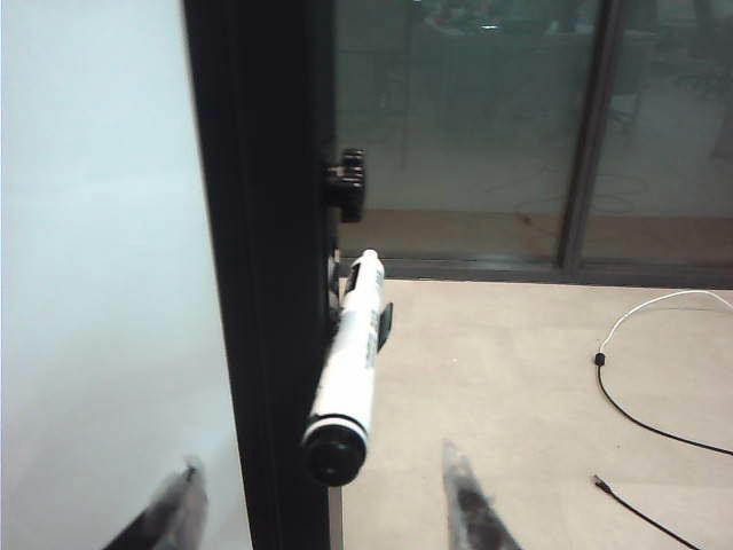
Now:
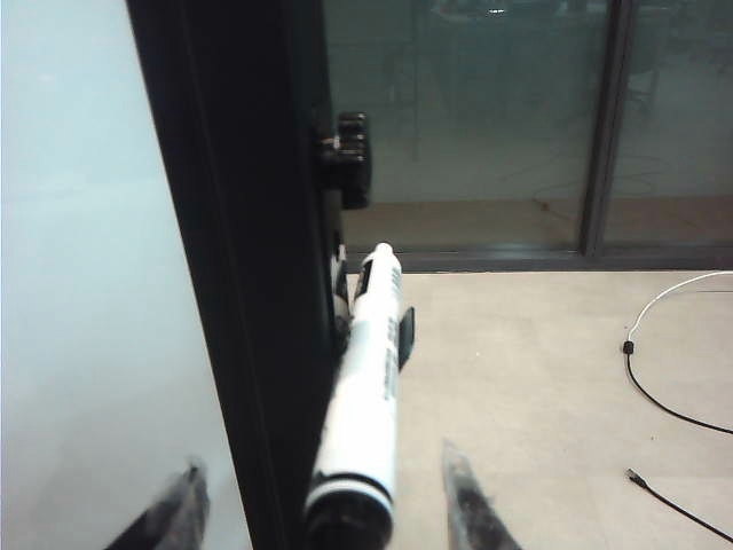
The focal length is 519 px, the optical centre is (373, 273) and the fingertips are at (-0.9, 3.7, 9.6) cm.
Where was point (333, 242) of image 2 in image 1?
[331, 247]
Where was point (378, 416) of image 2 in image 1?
[360, 379]
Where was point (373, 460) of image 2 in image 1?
[356, 407]
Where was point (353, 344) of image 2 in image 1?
[342, 328]
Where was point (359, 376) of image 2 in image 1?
[346, 351]
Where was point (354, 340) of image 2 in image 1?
[343, 325]
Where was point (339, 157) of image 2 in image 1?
[341, 183]
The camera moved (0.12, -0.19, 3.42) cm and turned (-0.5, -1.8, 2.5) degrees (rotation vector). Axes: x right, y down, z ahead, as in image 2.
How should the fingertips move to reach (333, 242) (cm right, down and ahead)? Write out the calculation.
Same point in image 1: (331, 247)
Lens distortion: small, but the parallax is too slight for a reliable depth
Depth ≈ 13.0 cm
Right of the camera = (x - centre x) × depth / focal length = (333 - 373) × 13.0 / 519 = -1.0 cm
Down from the camera = (y - centre y) × depth / focal length = (242 - 273) × 13.0 / 519 = -0.8 cm
From the fingertips = (right, down, depth) - fingertips = (-1.0, -0.8, 13.0) - (-0.9, 3.7, 9.6) = (-0.1, -4.5, 3.4) cm
Between the fingers? no
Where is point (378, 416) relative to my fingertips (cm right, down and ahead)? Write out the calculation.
Same point in image 1: (360, 379)
Lens distortion: small
Without the rotation = (360, 379) rotated by (0.5, 1.8, -2.5) degrees = (381, 374)
Shift in y = 374 - 416 = -42 px
Pixels from centre = 374 - 273 = 101 px
Depth = (focal length × move down - pixels from centre × move ahead) / shift = (519 × (-0.19) - 101 × 3.42) / (-42) = (-98.61 - 345.42) / (-42) = -444.03 / (-42) = 10.6 cm
Right of the camera = (x - centre x) × depth / focal length = (378 - 373) × 10.6 / 519 = 0.1 cm
Down from the camera = (y - centre y) × depth / focal length = (416 - 273) × 10.6 / 519 = 2.9 cm
From the fingertips = (right, down, depth) - fingertips = (0.1, 2.9, 10.6) - (-0.9, 3.7, 9.6) = (1.0, -0.8, 1.0) cm
Between the fingers? maybe
